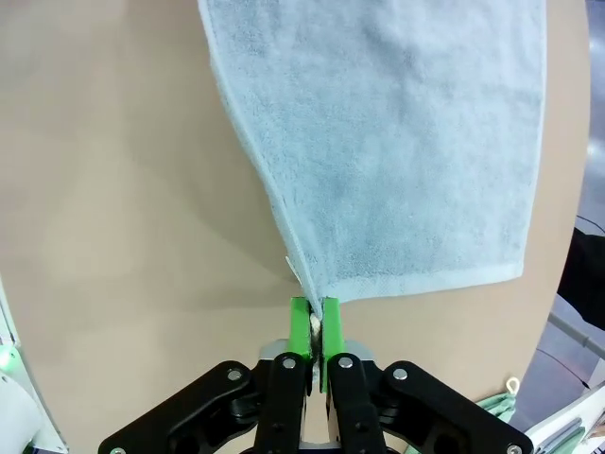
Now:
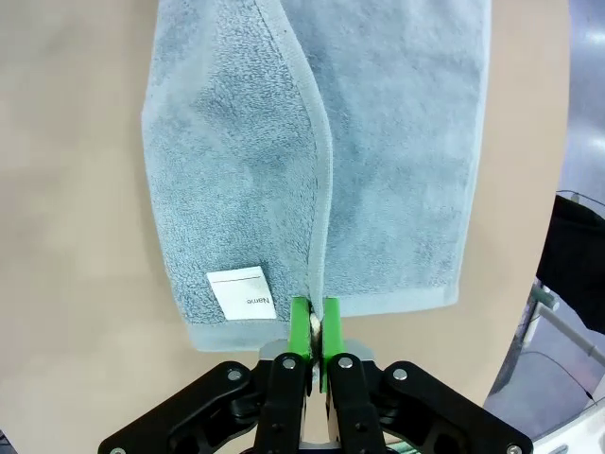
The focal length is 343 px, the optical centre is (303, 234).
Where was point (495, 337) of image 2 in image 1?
[541, 306]
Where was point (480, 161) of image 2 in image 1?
[539, 168]
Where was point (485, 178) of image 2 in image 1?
[541, 180]
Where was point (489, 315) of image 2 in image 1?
[538, 287]
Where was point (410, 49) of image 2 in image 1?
[502, 85]
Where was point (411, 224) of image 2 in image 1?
[499, 214]
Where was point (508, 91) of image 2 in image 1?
[555, 116]
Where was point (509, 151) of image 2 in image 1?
[555, 160]
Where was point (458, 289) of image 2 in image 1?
[521, 266]
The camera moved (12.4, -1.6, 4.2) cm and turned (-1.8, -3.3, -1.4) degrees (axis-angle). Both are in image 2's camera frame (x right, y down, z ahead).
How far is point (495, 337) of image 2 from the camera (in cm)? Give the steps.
In image 1: (541, 306)
Lens distortion: too large to triangulate
Estimated depth ≈ 29.5 cm
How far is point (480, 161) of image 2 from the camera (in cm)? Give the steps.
In image 1: (539, 168)
Lens distortion: too large to triangulate
Estimated depth ≈ 22.7 cm
